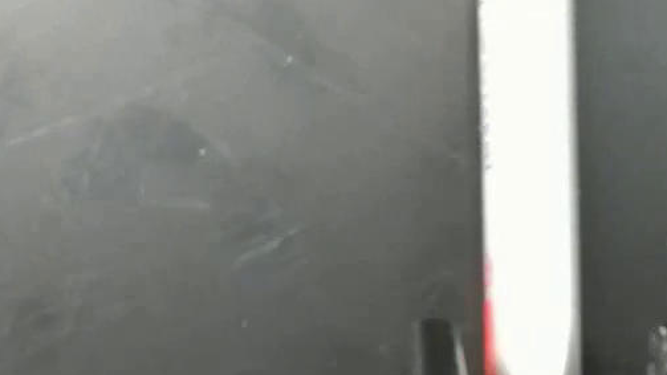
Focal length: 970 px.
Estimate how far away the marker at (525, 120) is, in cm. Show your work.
True span: about 1.7 cm
Endpoints: (480, 121), (577, 120)
Span in the image = sqrt((577 - 480)^2 + (121 - 120)^2) = 97 px
Distance = focal length * true span / span in the image = 970 * 1.7 / 97 = 17.0 cm
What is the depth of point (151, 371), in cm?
17.8
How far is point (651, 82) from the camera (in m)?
0.182
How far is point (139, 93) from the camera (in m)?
0.181
